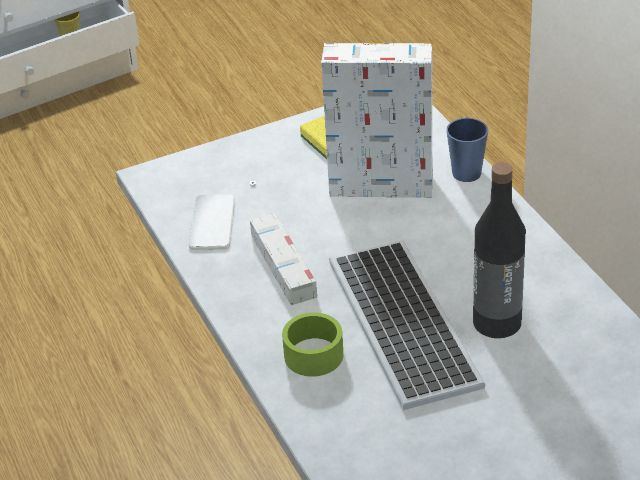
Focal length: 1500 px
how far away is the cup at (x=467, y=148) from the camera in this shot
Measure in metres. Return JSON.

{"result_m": 2.57}

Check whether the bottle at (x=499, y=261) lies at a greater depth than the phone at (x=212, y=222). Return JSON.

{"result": false}

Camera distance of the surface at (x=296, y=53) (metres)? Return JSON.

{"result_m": 4.72}

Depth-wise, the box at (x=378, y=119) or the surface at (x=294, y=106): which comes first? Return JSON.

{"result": "box at (x=378, y=119)"}

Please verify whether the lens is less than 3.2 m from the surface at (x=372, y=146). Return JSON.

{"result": true}

